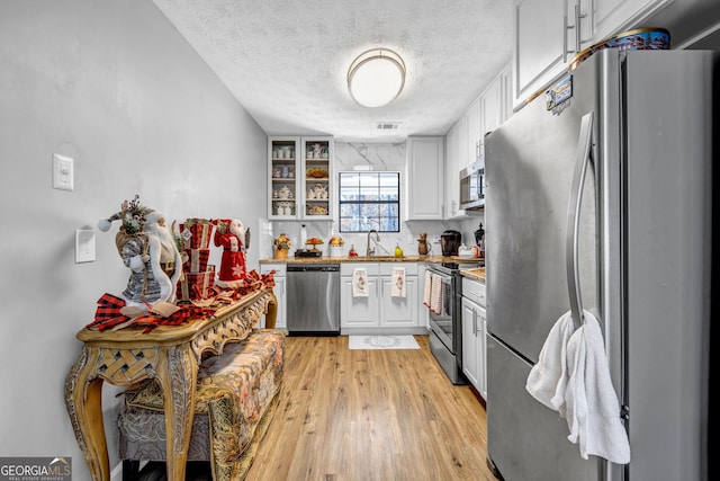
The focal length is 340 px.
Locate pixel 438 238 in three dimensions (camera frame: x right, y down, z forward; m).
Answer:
(1.08, -0.03, 4.63)

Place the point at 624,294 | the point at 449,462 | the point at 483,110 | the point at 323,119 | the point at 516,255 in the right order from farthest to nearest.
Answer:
the point at 323,119 → the point at 483,110 → the point at 449,462 → the point at 516,255 → the point at 624,294

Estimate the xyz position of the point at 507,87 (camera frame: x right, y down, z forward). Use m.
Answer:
(1.14, -1.18, 2.59)

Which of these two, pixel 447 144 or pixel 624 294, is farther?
pixel 447 144

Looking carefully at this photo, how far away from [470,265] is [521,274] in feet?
5.63

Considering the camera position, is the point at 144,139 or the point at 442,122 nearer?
the point at 144,139

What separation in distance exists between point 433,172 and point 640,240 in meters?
3.53

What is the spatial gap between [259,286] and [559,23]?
203cm

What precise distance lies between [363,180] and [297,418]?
325cm

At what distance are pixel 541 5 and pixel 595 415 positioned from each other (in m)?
1.66

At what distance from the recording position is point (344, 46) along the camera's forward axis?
231cm

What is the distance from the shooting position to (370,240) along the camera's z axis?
15.4 feet

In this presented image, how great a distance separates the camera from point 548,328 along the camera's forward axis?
3.68 feet

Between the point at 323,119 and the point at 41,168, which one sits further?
the point at 323,119

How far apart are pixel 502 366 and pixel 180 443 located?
1.34 m

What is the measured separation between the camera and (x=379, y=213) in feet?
15.5

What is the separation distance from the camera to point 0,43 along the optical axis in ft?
3.51

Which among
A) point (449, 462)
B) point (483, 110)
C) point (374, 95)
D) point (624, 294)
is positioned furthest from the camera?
point (483, 110)

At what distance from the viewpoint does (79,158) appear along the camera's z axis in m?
1.36

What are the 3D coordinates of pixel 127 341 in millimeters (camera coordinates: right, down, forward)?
(-832, 363, 1205)

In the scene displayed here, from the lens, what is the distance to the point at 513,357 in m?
1.39

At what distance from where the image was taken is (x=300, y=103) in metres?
3.28

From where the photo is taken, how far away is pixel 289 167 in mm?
4547
